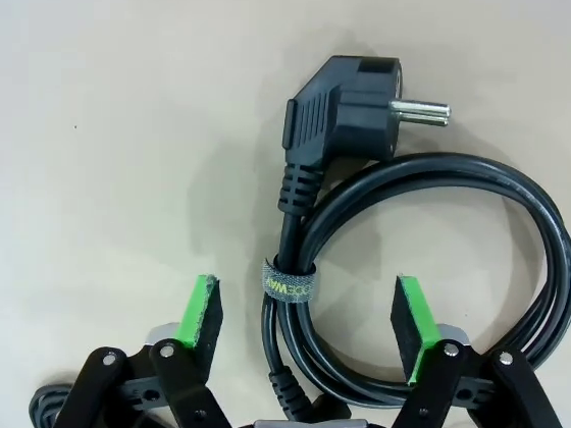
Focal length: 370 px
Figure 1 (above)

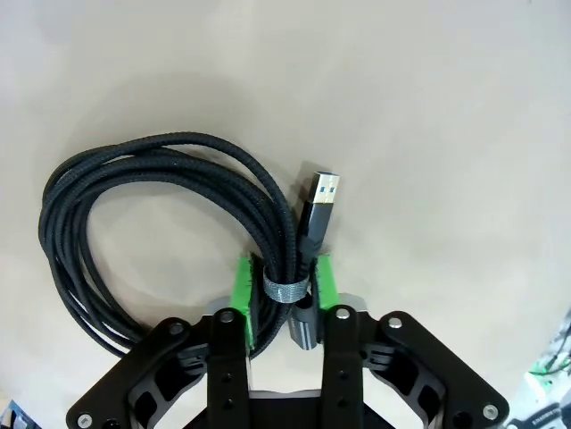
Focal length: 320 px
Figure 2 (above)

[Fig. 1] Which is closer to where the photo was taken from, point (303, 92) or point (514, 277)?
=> point (303, 92)
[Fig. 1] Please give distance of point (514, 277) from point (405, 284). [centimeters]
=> 7.7
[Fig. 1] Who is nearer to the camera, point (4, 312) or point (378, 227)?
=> point (378, 227)
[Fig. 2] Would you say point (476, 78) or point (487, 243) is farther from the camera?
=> point (487, 243)
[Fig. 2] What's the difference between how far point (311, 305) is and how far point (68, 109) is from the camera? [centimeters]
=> 3.9
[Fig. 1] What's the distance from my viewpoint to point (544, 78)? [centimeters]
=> 12.7
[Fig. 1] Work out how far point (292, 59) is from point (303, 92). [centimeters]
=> 1.9
